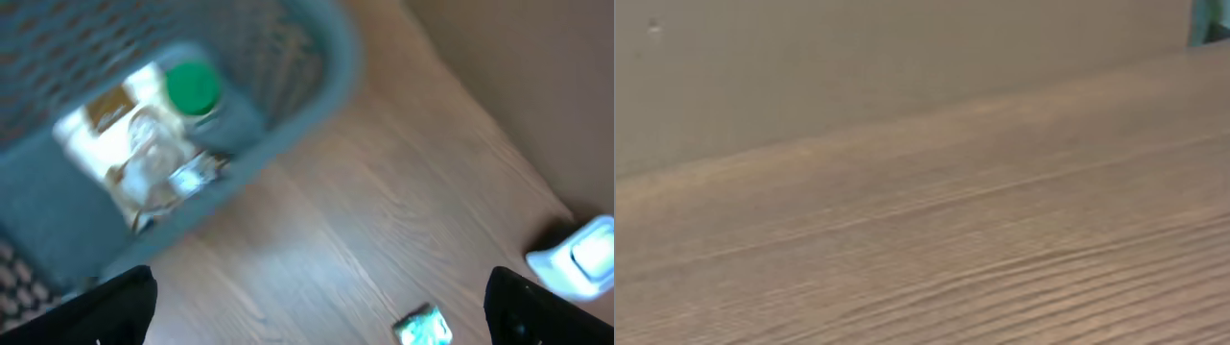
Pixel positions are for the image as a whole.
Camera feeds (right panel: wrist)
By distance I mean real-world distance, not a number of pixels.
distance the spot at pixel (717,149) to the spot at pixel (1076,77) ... 32.9 cm
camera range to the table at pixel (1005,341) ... 36.4 cm
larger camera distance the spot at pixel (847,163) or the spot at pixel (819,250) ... the spot at pixel (847,163)
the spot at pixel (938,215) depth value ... 48.7 cm
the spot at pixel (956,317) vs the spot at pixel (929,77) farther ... the spot at pixel (929,77)
